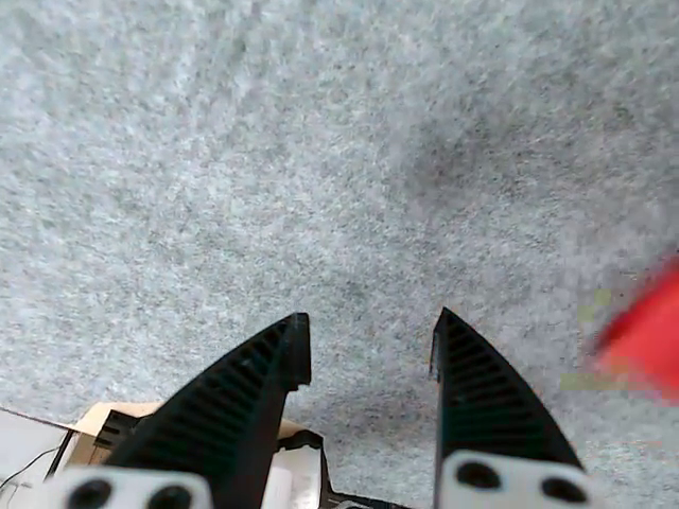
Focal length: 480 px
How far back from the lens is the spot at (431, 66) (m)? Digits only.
0.130
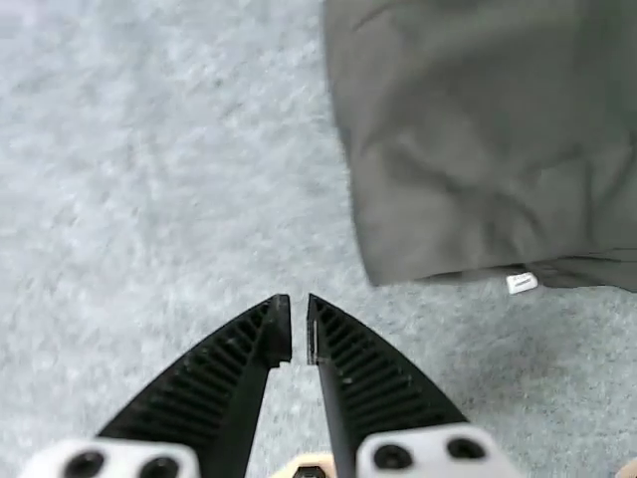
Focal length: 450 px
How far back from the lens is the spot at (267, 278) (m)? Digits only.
0.259
